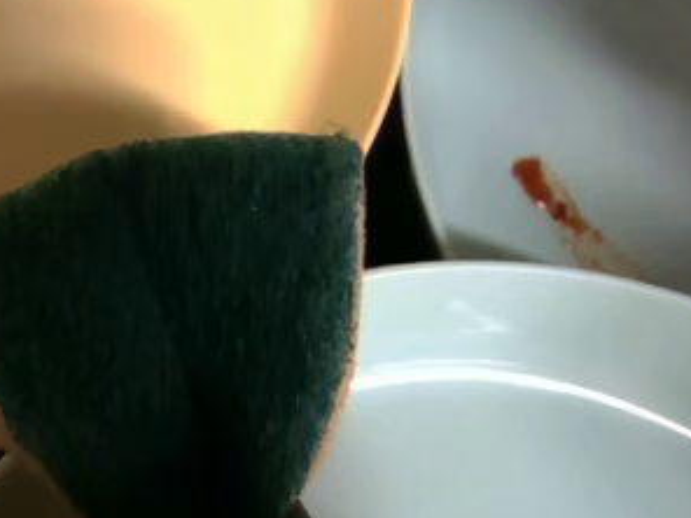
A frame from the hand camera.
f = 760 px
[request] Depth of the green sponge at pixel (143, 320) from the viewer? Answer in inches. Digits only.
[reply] 2.8
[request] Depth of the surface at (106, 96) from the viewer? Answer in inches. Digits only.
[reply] 5.2
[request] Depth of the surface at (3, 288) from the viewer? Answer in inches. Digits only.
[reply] 2.7
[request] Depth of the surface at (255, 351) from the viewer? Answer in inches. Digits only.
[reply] 2.8
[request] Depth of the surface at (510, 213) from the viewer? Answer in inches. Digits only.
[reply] 6.4
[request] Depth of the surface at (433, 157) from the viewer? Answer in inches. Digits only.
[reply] 6.0
